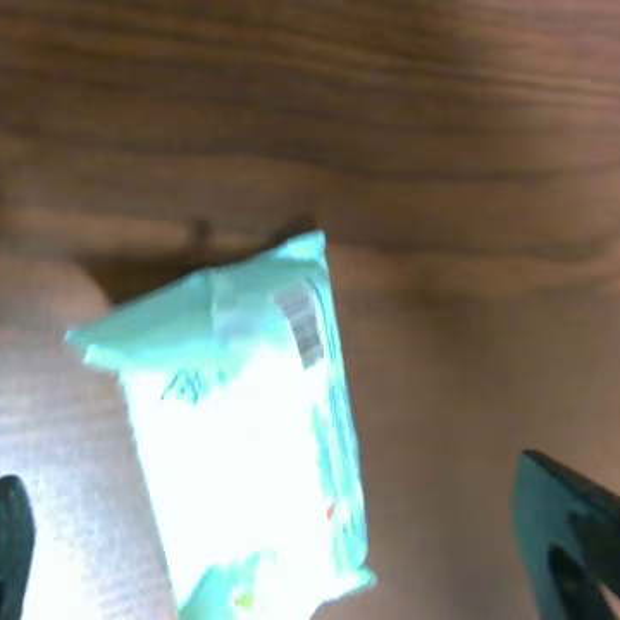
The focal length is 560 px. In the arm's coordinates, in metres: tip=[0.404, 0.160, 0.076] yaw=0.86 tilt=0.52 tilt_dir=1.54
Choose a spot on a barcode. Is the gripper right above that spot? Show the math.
Barcode: pixel (300, 291)
Going straight down, the gripper lands at: (144, 391)
Gap right in the picture ≈ 0.036 m
Gap up in the picture ≈ 0.033 m
Picture right, in the arm's axes = (cos(yaw), sin(yaw)) = (cos(0.86), sin(0.86)) = (0.652, 0.758)
Picture up, in the arm's axes = (-sin(yaw), cos(yaw)) = (-0.758, 0.652)
Move = gap right × picture right + gap up × picture up = 0.036 × (0.652, 0.758) + 0.033 × (-0.758, 0.652) = (-0.002, 0.049) m
New position = tip + move = (0.404, 0.160) + (-0.002, 0.049) = (0.402, 0.209) m
Distance to move = √((-0.002)² + 0.049²) = 0.049 m
Lined up (within 0.02 m)? 0.049 ≥ 0.02, so no
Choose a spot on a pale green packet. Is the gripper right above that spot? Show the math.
Pale green packet: pixel (219, 350)
Going straight down, the gripper lands at: (144, 391)
Gap right in the picture ≈ 0.011 m
Gap up in the picture ≈ 0.019 m
Picture right, in the arm's axes = (cos(yaw), sin(yaw)) = (cos(0.86), sin(0.86)) = (0.652, 0.758)
Picture up, in the arm's axes = (-sin(yaw), cos(yaw)) = (-0.758, 0.652)
Move = gap right × picture right + gap up × picture up = 0.011 × (0.652, 0.758) + 0.019 × (-0.758, 0.652) = (-0.007, 0.021) m
New position = tip + move = (0.404, 0.160) + (-0.007, 0.021) = (0.397, 0.181) m
Distance to move = √((-0.007)² + 0.021²) = 0.022 m
Lined up (within 0.02 m)? 0.022 ≥ 0.02, so no
